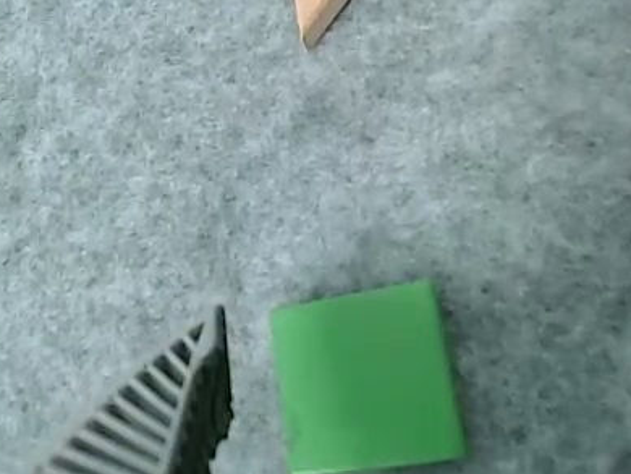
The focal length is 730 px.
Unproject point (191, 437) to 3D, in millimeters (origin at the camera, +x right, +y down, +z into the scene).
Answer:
(-16, 26, 94)

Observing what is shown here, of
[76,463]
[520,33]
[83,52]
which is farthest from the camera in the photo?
[83,52]

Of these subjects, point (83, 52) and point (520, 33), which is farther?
point (83, 52)

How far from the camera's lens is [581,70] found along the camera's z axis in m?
0.157

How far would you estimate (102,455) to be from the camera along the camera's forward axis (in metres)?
0.090

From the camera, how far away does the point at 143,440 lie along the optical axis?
0.296 feet

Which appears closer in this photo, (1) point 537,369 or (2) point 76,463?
(2) point 76,463

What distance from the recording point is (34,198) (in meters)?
0.192

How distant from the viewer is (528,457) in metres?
0.141

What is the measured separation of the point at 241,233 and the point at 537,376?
0.237ft

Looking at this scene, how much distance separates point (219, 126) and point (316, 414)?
0.075 m

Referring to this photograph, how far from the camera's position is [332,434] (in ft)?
0.474

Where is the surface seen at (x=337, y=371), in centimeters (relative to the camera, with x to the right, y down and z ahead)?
(0.4, 2.7, 14.7)

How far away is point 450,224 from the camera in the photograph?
157 mm

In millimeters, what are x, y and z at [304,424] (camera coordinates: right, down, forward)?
(-2, 38, 147)

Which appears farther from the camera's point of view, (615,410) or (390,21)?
(390,21)

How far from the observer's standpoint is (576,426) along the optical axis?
0.461ft

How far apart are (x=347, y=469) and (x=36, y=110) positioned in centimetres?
12.7

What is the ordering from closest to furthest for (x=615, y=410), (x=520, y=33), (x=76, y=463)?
1. (x=76, y=463)
2. (x=615, y=410)
3. (x=520, y=33)

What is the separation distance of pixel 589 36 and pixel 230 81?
0.084 m

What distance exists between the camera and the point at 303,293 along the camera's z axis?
0.531ft

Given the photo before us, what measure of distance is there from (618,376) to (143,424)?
0.093 m
